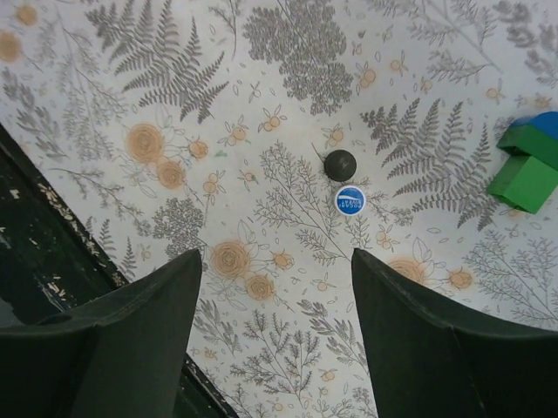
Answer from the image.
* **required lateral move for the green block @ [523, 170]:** Right.
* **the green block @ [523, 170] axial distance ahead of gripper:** 13 cm.
